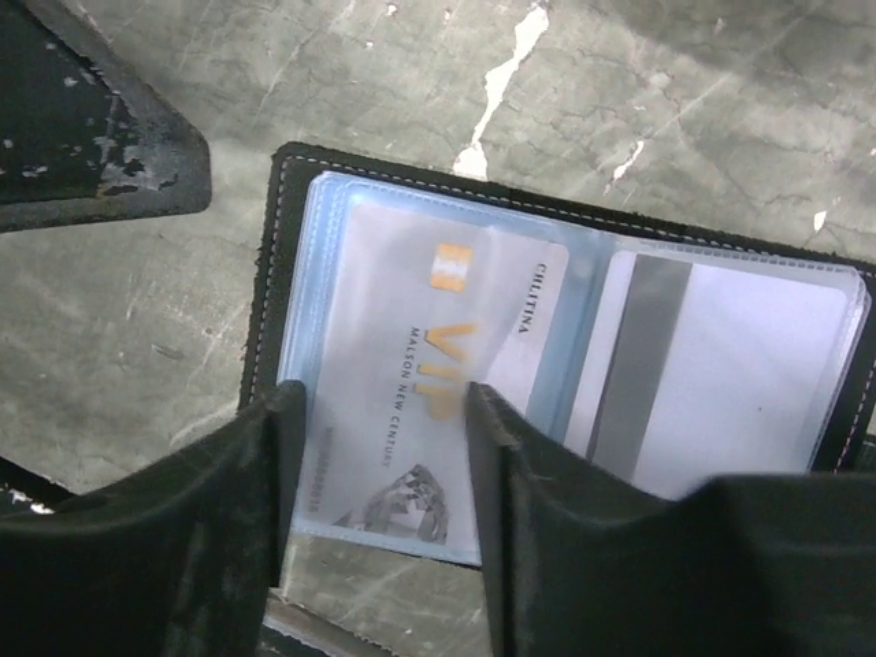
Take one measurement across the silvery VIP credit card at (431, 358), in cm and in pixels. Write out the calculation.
True size ≈ 9.0 cm
Edge pixels: (390, 548), (461, 221)
Size in the image = √((461 - 390)² + (548 - 221)²) = 335 px
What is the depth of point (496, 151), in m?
0.147
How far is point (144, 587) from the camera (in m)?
0.060
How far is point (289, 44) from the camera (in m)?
0.146
